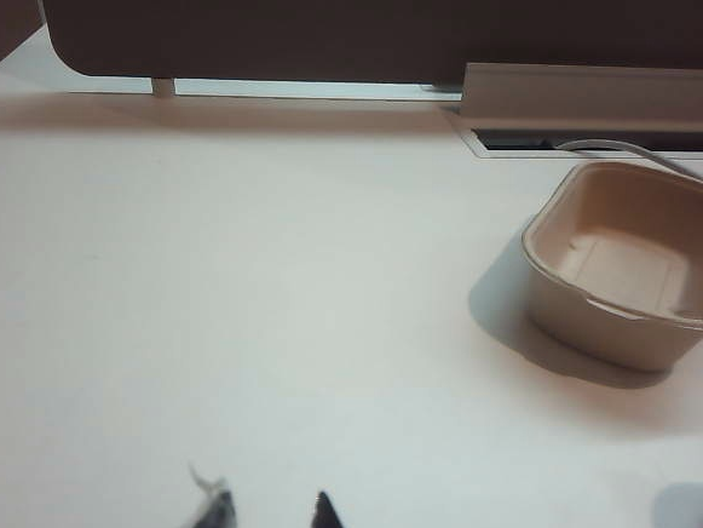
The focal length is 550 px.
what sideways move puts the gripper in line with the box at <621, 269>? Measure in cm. right: 20.6 cm
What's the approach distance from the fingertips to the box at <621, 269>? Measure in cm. 27.1 cm
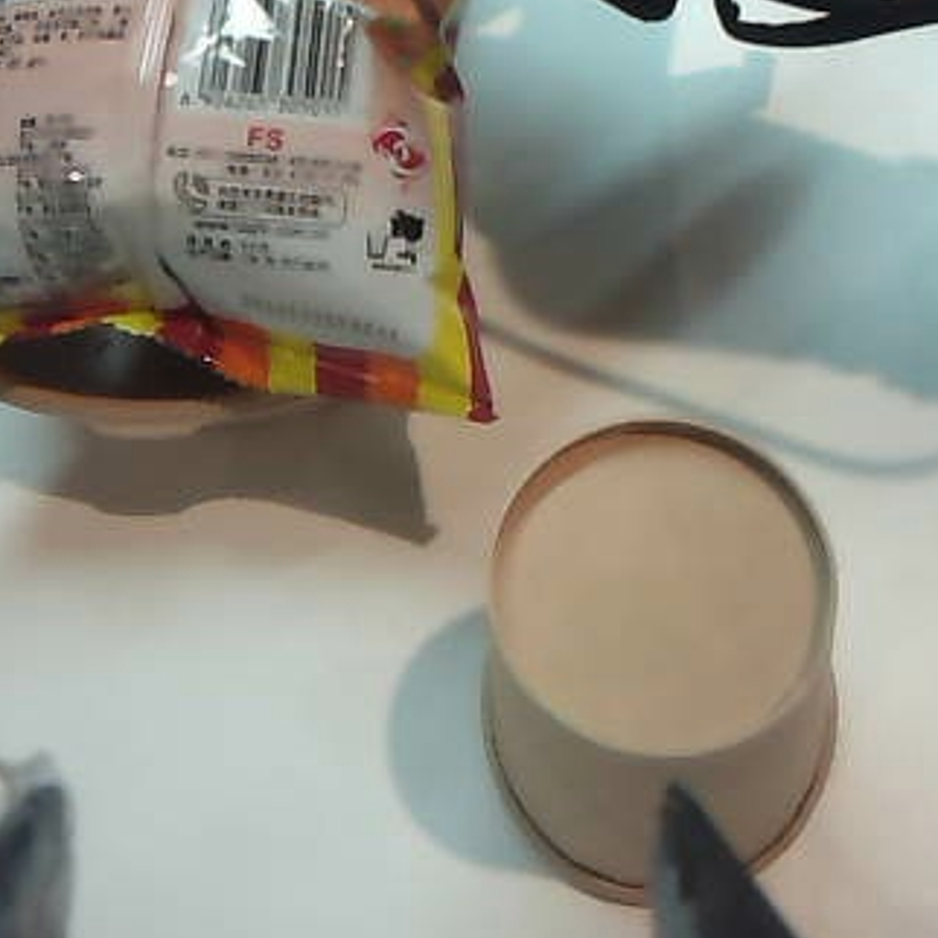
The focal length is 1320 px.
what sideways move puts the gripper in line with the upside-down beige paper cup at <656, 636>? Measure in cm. right: 3.5 cm
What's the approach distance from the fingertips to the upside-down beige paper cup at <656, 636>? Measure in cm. 8.5 cm
